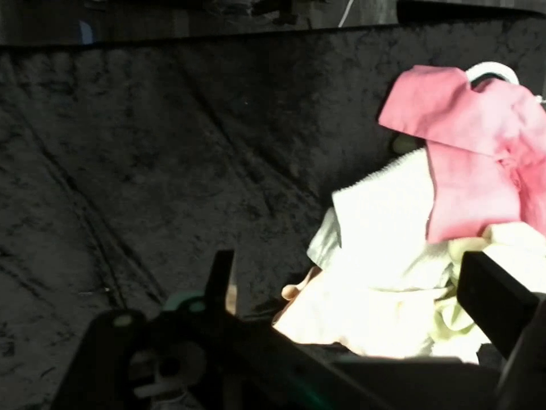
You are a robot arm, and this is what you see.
Could you check which is nearer to the camera, pixel 271,302 or pixel 133,94?
=> pixel 133,94
How far does pixel 75,142 lie from the point of view of this shot? [inches]
=> 15.9
What depth would a depth sensor at the camera report for pixel 164,73? [inches]
=> 16.2
Find the distance between pixel 176,126 and the camera. [inches]
=> 17.0
how far away is pixel 365,239 from the camera in this shot
[inches]
=> 18.9
How far is pixel 362,65 from me, looking through this camera? [inches]
=> 19.0
Pixel 176,126 is how far from pixel 75,142? [inches]
=> 3.8
